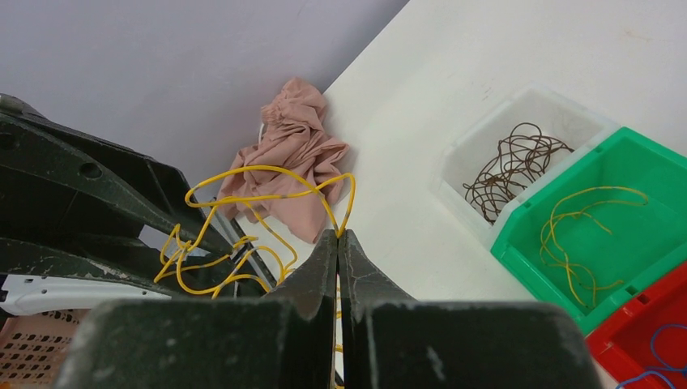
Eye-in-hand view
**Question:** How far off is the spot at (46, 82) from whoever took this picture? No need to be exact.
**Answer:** The spot at (46, 82) sits about 538 mm away.

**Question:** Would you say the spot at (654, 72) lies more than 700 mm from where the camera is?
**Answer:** no

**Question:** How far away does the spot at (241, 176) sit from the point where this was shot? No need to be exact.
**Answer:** About 703 mm from the camera.

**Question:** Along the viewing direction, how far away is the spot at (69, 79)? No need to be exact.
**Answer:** 552 mm or so.

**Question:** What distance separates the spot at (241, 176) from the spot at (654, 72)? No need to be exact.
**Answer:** Somewhere around 663 mm.

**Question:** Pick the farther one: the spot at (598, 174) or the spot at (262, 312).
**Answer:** Farther: the spot at (598, 174)

